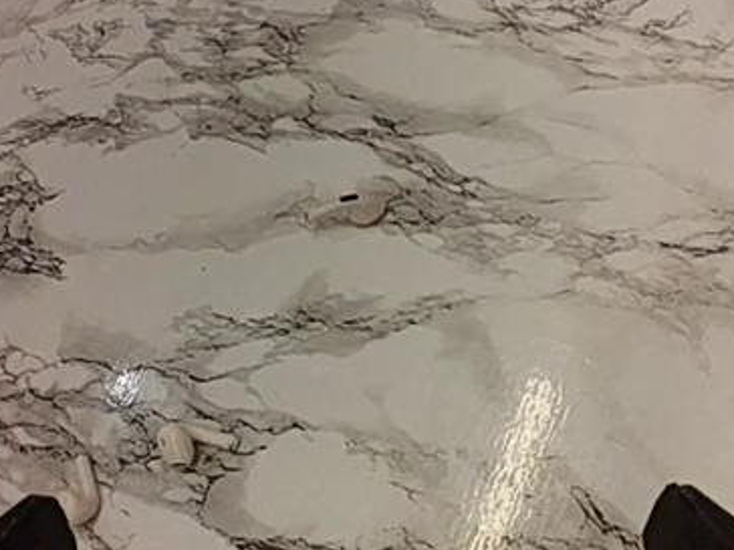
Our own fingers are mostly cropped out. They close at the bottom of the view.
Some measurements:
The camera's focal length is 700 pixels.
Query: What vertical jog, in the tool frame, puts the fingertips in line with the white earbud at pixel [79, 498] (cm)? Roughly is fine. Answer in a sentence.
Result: You'd move 13 centimeters down.
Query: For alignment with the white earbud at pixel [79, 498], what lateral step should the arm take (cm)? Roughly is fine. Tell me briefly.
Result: Best guess: 11 centimeters to the left.
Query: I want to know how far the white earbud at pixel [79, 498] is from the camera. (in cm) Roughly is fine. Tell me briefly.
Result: Maybe 25 centimeters.
